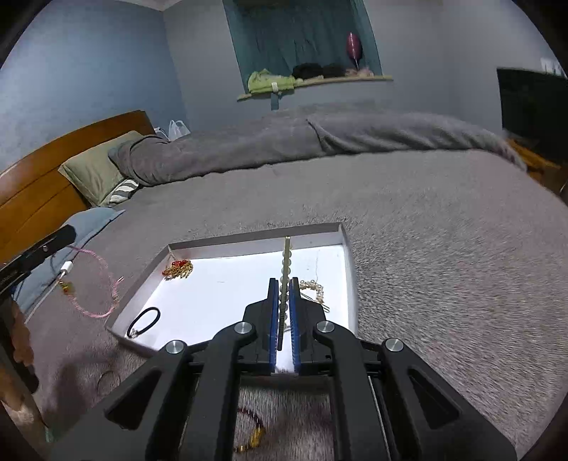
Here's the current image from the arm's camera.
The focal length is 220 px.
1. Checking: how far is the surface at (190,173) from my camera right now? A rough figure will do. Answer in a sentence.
The depth is 836 mm.
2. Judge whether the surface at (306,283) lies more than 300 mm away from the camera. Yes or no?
no
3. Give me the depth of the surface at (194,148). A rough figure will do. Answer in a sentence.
The surface at (194,148) sits about 915 mm away.
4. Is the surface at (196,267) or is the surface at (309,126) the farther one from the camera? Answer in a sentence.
The more distant is the surface at (309,126).
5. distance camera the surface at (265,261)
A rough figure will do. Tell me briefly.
Roughly 299 mm.
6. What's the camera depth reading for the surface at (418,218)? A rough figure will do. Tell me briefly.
Roughly 291 mm.
